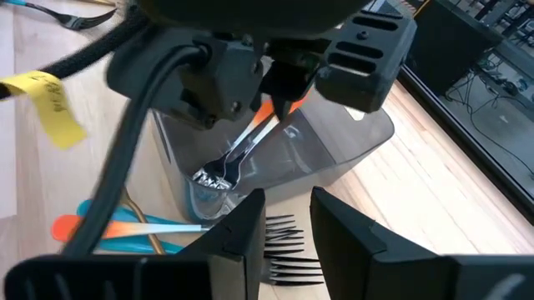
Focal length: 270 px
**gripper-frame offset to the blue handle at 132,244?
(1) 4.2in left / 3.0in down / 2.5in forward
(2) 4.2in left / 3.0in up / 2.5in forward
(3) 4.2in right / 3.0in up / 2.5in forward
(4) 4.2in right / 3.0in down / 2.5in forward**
1

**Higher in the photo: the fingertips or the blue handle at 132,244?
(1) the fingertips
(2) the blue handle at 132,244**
1

